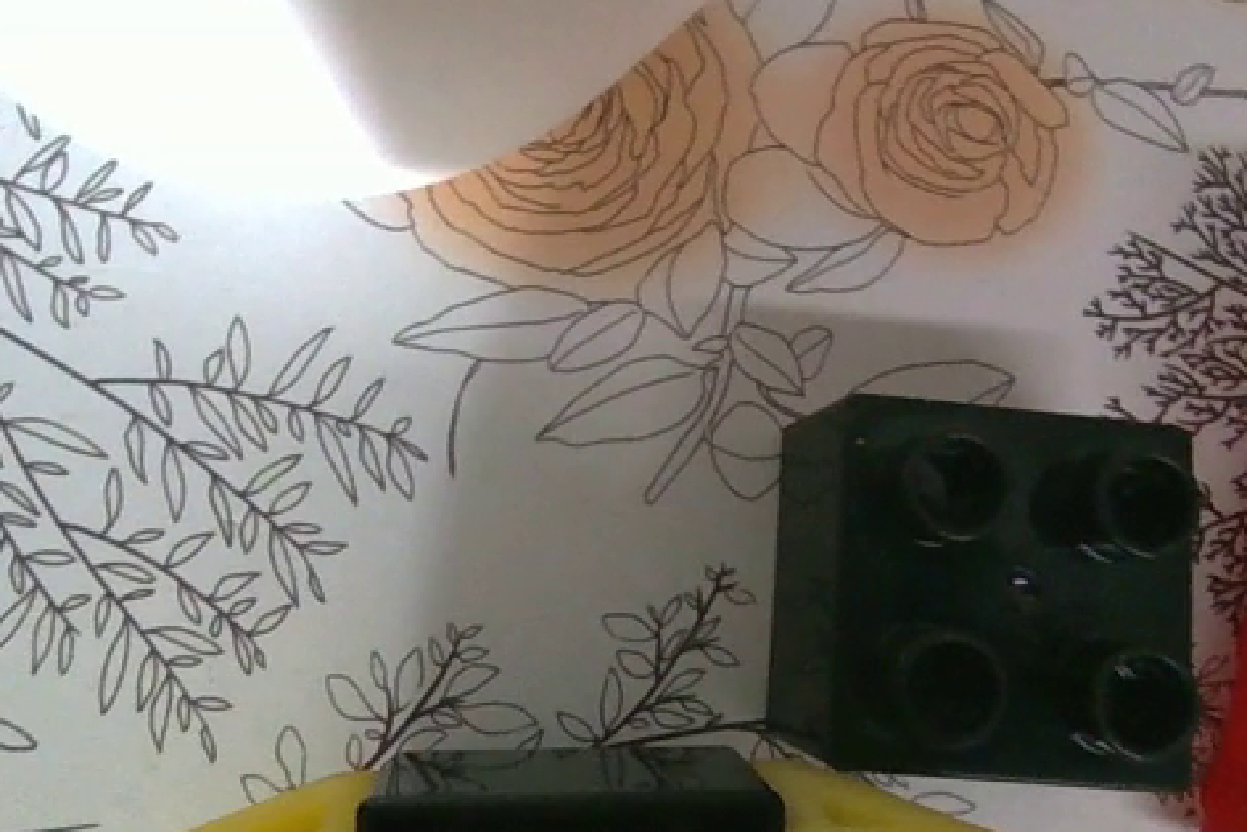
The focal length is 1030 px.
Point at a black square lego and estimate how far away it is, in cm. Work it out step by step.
Position in the image: (981, 595)
Edge pixels: (977, 775), (1002, 409)
Span in the image = sqrt((1002 - 977)^2 + (775 - 409)^2) = 367 px
Actual span: about 3.1 cm
Depth = focal length * actual span / span in the image = 1030 * 3.1 / 367 = 8.7 cm
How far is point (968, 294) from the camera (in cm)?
10.9
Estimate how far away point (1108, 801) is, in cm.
10.4
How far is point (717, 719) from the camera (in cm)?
10.2
